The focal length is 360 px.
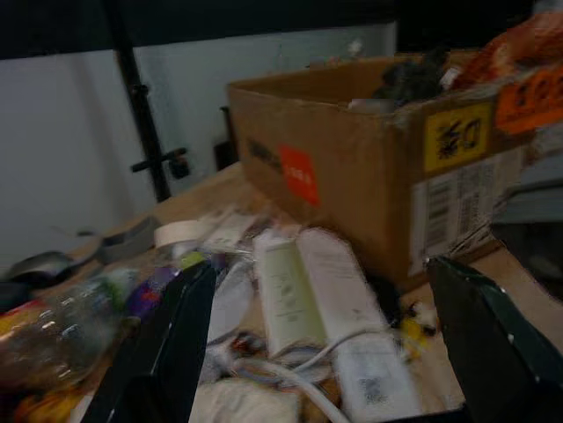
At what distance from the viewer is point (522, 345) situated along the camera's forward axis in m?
0.07

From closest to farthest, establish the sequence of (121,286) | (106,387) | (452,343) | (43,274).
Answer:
(106,387), (452,343), (121,286), (43,274)

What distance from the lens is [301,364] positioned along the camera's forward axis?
244mm

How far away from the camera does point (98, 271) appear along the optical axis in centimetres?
42.4

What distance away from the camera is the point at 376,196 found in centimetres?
30.0

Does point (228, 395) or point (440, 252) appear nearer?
point (228, 395)

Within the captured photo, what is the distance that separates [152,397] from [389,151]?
0.795ft

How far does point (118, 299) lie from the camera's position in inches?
11.37

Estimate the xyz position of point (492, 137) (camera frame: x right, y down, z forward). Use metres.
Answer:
(0.175, -0.062, 0.305)

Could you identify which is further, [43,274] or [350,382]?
[43,274]

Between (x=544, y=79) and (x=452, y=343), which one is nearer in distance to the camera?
(x=452, y=343)

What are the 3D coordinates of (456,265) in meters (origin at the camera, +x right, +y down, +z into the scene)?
(0.046, 0.015, 0.098)

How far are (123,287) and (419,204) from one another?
0.25 m

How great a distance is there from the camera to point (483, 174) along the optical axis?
31.6cm

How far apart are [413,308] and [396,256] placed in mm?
47

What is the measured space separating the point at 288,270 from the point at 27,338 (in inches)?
7.65

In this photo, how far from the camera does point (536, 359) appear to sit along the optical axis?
6.5cm

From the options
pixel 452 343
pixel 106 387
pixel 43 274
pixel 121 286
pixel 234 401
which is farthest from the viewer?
pixel 43 274

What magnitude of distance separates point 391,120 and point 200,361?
22.2 cm

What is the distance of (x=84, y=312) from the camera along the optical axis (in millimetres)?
259

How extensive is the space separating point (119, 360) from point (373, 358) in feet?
0.70

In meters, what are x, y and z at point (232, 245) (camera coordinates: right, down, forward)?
(-0.056, 0.036, 0.368)

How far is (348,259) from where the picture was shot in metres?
0.32
